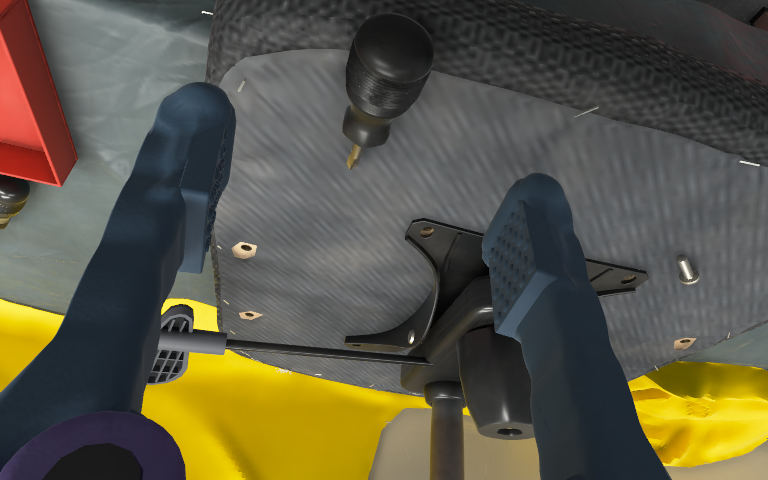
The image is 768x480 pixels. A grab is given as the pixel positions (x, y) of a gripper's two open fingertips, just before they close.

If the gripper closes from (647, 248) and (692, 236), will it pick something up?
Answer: No

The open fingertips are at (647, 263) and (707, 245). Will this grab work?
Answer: No

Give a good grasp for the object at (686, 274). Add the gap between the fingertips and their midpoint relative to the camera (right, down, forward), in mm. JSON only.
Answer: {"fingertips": [[656, 272], [713, 257]], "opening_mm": 34, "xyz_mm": [201, 17, 335]}

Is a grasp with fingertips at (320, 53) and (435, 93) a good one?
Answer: Yes

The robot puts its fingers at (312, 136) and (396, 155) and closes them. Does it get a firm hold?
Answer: No

